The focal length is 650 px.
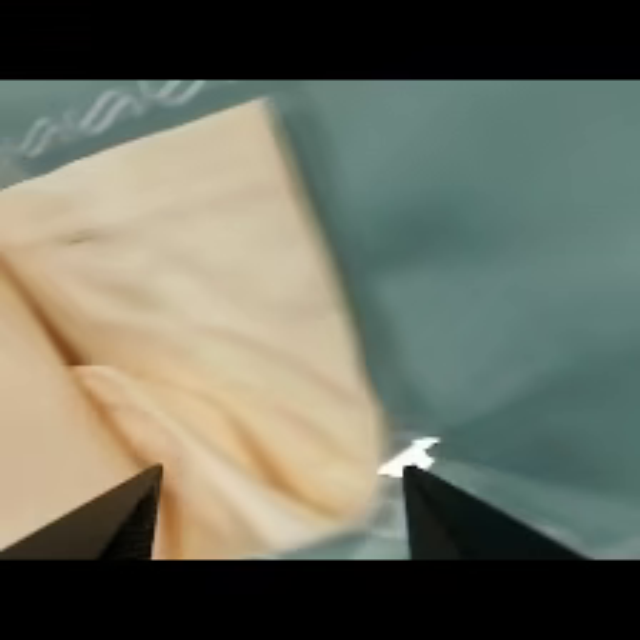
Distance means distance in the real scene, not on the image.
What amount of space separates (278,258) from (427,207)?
0.155 ft

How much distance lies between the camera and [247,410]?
21.3 centimetres

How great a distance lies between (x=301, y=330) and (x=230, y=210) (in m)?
0.039

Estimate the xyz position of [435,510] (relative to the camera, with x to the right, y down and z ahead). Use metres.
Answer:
(0.041, 0.040, 0.169)

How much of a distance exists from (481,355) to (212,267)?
84 mm

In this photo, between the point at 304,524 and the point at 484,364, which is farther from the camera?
the point at 304,524

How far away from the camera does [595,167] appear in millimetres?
120

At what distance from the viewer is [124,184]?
200mm

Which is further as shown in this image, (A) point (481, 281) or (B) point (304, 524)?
(B) point (304, 524)

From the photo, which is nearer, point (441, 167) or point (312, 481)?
point (441, 167)

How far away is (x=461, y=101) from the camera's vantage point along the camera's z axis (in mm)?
130

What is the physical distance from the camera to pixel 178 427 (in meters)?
0.224

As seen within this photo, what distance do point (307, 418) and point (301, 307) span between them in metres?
0.039

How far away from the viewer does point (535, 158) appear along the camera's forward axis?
0.413 ft

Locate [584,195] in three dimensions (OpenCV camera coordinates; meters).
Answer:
(0.057, -0.030, 0.123)

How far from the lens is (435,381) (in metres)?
0.163

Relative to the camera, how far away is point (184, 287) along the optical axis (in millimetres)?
207

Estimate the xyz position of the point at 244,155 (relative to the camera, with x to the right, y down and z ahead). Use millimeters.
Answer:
(-9, -51, 168)

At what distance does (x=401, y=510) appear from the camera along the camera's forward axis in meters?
0.195

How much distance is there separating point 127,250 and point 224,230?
46 mm
